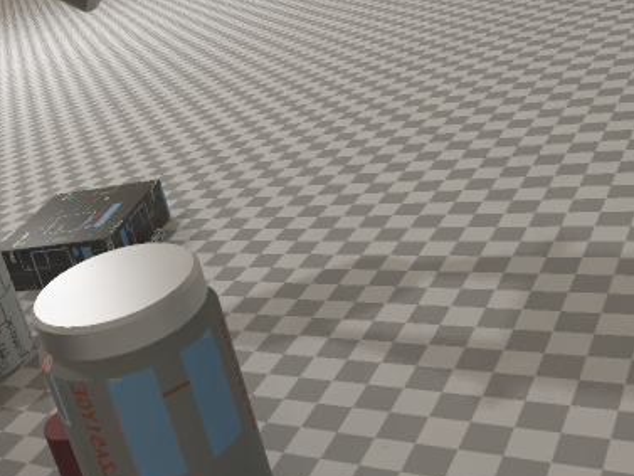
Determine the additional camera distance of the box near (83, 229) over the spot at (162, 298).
about 33.3 centimeters
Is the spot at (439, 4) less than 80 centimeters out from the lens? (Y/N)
N
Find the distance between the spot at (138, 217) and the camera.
about 67.8 centimeters
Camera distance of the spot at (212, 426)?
about 34.1 centimeters
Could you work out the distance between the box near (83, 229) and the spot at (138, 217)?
about 4.5 centimeters
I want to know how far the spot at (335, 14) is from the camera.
about 133.8 centimeters
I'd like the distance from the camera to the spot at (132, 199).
about 69.1 centimeters
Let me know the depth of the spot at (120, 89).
about 123.2 centimeters
